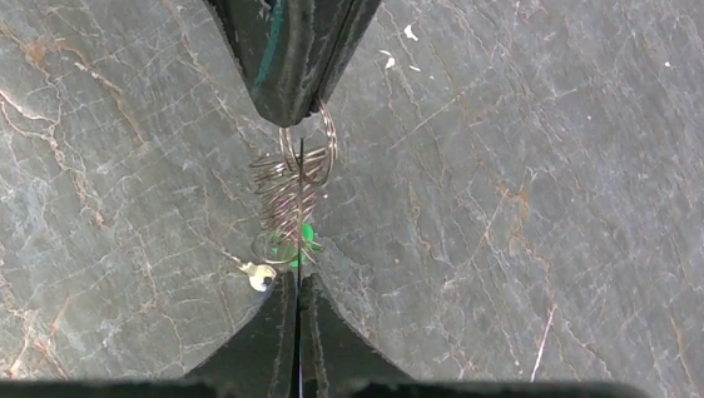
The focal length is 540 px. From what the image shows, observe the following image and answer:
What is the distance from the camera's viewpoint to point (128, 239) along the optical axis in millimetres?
267

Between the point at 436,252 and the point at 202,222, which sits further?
the point at 436,252

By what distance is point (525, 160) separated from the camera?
38.1cm

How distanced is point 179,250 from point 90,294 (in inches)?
1.92

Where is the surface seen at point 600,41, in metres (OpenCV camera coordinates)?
(0.182, -0.115, 0.420)

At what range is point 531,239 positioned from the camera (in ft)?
1.243

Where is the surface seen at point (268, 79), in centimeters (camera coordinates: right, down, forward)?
(-1.7, -2.5, 11.1)

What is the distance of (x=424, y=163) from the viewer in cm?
34.6

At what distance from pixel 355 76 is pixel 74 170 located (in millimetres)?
167

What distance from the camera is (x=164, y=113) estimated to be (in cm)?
28.0

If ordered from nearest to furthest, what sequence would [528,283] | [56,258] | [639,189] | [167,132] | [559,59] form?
[56,258], [167,132], [528,283], [559,59], [639,189]

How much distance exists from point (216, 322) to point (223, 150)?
0.305 feet

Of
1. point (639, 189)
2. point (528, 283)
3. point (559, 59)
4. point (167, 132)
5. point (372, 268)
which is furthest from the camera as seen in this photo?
point (639, 189)

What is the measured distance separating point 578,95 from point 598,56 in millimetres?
37

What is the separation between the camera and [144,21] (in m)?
0.279

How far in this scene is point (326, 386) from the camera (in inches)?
2.95

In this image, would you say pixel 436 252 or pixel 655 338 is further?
pixel 655 338

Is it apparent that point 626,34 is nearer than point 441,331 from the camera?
No

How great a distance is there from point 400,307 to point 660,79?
0.938 feet

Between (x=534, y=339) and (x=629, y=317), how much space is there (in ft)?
0.297

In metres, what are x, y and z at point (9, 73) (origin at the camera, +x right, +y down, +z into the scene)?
(-0.165, -0.061, 0.249)

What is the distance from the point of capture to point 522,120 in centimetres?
38.3

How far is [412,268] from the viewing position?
33.7 centimetres
